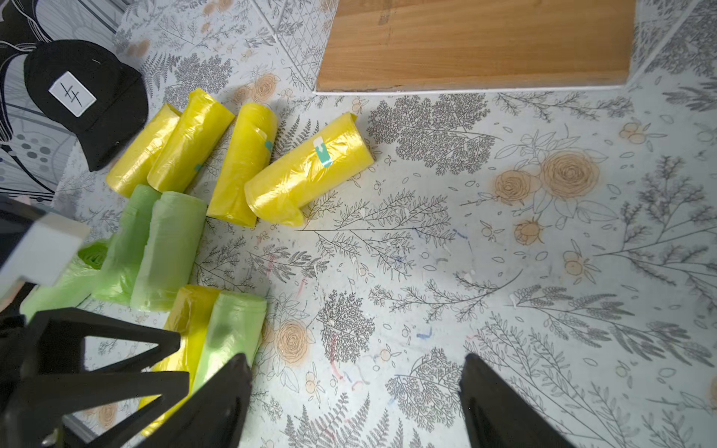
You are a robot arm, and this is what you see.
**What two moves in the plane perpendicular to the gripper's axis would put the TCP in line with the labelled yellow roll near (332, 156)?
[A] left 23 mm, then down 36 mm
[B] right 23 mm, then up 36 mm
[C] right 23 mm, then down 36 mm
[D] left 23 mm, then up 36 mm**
[D]

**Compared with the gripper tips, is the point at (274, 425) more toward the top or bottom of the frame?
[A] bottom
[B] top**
[A]

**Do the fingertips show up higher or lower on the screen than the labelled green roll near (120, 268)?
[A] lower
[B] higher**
[A]

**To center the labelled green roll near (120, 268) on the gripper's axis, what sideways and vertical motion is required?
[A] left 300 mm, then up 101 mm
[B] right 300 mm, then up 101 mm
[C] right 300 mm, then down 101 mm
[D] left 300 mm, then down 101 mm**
[D]

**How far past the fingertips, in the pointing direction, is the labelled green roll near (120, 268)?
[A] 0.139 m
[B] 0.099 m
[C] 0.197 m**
[C]

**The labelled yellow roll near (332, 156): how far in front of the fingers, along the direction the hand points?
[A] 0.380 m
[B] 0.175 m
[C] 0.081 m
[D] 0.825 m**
[B]

